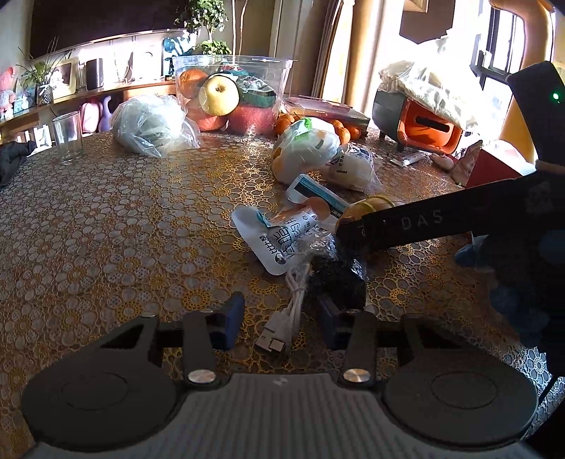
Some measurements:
- true distance point (437, 319) to point (296, 130) (centimeters): 25
- patterned table (x, y): (106, 229)
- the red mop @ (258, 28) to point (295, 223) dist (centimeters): not in the image
